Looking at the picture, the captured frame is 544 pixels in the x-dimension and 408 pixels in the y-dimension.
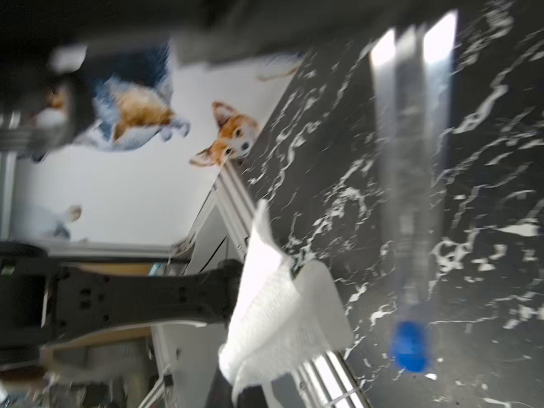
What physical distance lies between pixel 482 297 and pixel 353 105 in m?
0.27

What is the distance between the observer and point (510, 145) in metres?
0.30

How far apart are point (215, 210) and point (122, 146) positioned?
0.24m

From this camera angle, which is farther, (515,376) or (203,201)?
(203,201)

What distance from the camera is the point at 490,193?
0.31m

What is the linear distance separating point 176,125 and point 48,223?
0.33 m

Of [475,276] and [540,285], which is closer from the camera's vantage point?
[540,285]

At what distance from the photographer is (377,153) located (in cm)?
39.3

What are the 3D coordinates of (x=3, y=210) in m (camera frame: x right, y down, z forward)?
(-0.470, 0.011, 0.435)

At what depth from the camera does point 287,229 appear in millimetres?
488

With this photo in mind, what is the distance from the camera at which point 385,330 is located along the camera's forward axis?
0.36 metres

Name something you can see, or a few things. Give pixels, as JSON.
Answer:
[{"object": "white tissue", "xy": [279, 312]}, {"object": "test tube", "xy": [409, 217]}]

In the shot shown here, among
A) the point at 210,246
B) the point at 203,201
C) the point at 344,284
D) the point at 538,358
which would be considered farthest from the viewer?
the point at 203,201

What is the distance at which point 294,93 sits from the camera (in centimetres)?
51.6

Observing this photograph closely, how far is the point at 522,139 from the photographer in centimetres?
29.6

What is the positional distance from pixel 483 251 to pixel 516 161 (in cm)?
8.5

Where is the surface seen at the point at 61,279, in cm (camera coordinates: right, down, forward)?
(-19.4, 6.5, 23.3)

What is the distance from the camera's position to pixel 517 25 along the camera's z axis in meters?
0.31
